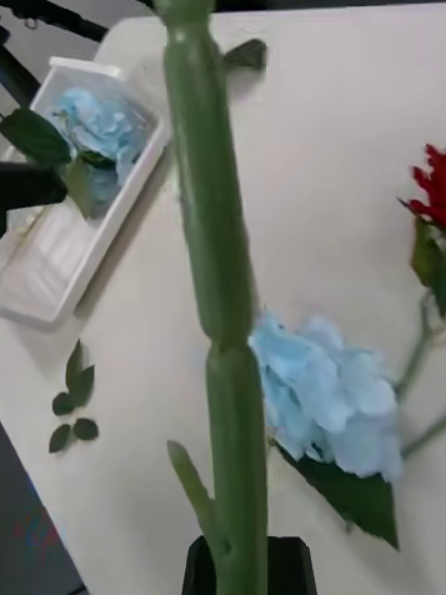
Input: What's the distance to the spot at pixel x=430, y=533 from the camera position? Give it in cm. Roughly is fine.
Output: Maybe 34 cm.
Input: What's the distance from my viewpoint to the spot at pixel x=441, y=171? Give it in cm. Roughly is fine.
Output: I'd say 35 cm.
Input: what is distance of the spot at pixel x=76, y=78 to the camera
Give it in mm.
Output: 761 mm or so.
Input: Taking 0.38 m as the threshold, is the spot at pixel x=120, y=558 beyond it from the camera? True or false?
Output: true
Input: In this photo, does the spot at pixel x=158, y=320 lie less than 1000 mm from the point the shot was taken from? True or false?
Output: true
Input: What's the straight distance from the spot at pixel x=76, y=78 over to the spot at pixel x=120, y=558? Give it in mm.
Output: It's about 670 mm.
